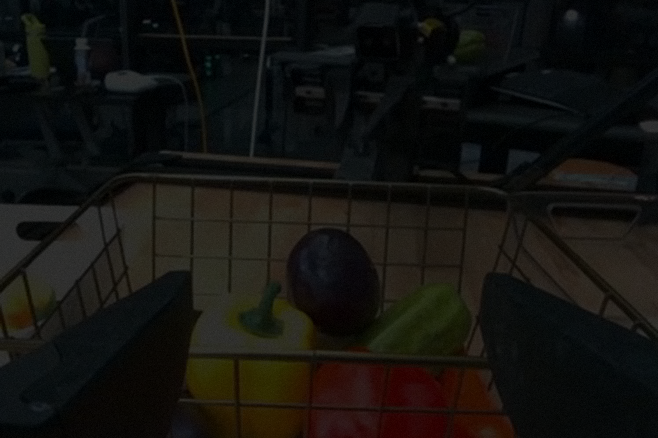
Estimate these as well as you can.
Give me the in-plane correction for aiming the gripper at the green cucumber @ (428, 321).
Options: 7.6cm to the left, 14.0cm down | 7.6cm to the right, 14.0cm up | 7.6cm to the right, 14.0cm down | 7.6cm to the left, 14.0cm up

7.6cm to the right, 14.0cm down

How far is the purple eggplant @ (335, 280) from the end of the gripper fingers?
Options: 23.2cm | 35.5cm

23.2cm

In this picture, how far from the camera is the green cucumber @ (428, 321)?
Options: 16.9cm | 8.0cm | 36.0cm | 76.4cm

36.0cm

